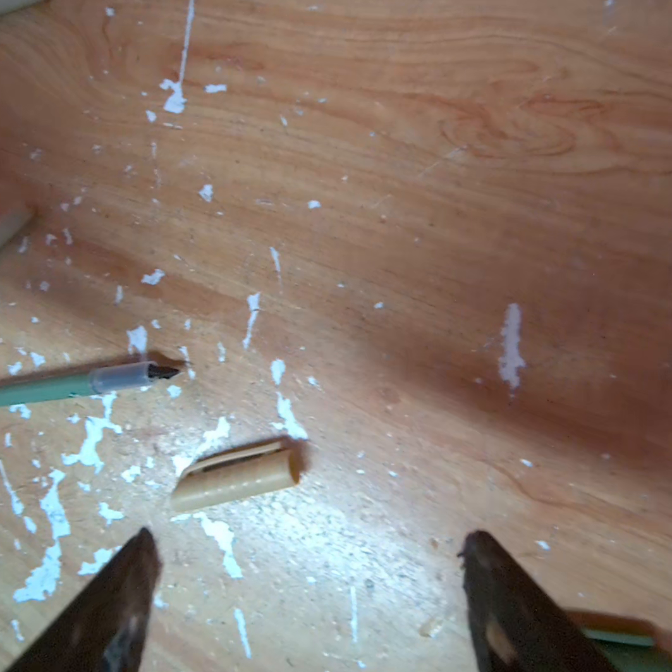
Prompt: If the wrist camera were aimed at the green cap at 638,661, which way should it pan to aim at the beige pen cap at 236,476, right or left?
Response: Left.

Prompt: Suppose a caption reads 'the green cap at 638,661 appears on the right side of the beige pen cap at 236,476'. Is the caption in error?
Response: No.

